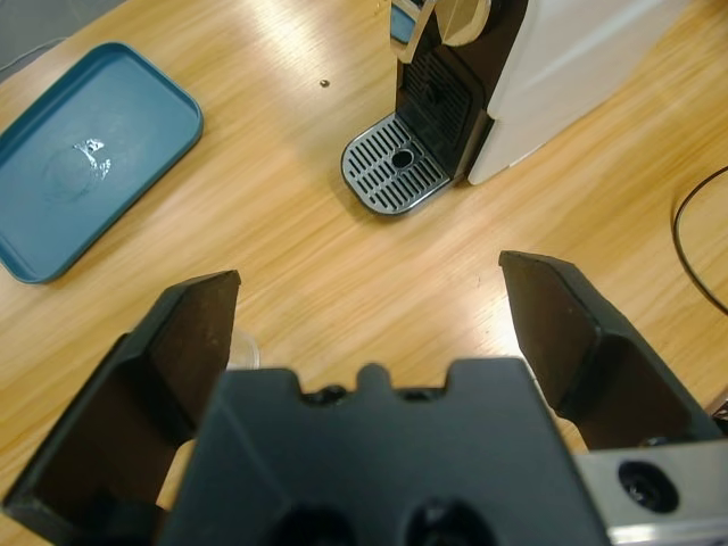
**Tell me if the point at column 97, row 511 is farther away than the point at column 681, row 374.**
Nope

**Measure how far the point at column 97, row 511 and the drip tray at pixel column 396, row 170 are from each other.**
Looks like 28.8 cm.

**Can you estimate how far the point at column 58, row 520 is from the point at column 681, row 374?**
Close to 39.1 cm.

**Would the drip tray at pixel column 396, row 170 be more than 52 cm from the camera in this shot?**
Nope

